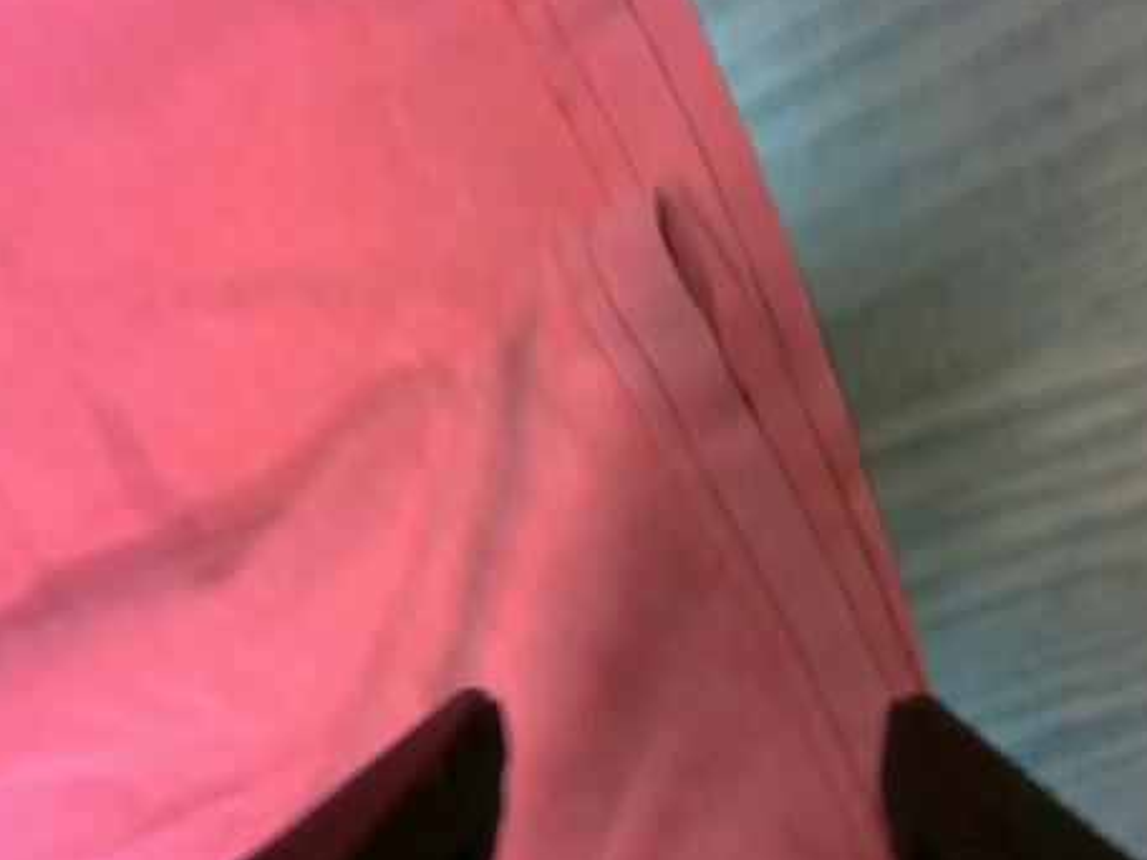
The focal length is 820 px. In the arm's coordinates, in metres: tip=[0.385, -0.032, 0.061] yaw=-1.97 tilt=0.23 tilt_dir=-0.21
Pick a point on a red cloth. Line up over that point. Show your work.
Red cloth: at (371, 435)
Going straight down, the gripper lands at: (707, 544)
Error right in the image ≈ -0.067 m
Error up in the image ≈ 0.020 m
Image right, in the arm's axes = (cos(yaw), sin(yaw)) = (cos(-1.97), sin(-1.97)) = (-0.389, -0.921)
Image up, in the arm's axes = (-sin(yaw), cos(yaw)) = (0.921, -0.389)
Move = error right × image right + error up × image up = -0.067 × (-0.389, -0.921) + 0.020 × (0.921, -0.389) = (0.044, 0.054) m
New position = tip + move = (0.385, -0.032) + (0.044, 0.054) = (0.429, 0.022) m
Distance to move = √(0.044² + 0.054²) = 0.070 m
Lined up before moving (within 0.02 m)? 0.070 ≥ 0.02, so no
